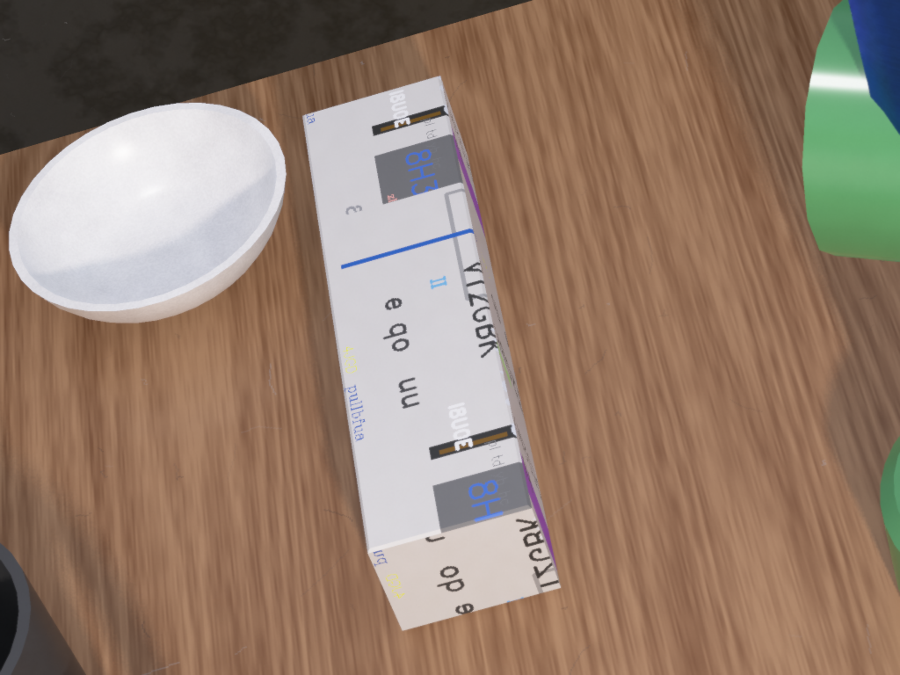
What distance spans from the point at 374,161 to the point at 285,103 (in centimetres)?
9.6

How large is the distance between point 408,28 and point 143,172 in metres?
0.39

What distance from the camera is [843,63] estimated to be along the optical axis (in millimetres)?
552

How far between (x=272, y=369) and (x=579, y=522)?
122 millimetres

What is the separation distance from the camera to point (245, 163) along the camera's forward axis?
837mm

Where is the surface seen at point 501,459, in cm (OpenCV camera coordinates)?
(1.4, 3.2, 69.4)

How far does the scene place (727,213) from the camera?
0.79 meters

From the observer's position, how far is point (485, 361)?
0.72 meters

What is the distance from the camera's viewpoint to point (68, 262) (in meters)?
0.83

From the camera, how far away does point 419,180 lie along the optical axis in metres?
0.78

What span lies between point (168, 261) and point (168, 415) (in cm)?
6.3

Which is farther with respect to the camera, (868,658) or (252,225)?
(252,225)

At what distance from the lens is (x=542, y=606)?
0.70 meters

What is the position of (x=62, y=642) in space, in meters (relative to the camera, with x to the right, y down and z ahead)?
(-0.095, 0.075, 0.637)

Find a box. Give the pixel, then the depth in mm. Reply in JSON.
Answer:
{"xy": [424, 360], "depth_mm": 726}

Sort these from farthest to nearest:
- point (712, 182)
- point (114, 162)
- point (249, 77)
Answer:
point (249, 77) > point (114, 162) > point (712, 182)

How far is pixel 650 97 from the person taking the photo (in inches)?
32.70

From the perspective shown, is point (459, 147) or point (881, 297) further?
point (459, 147)
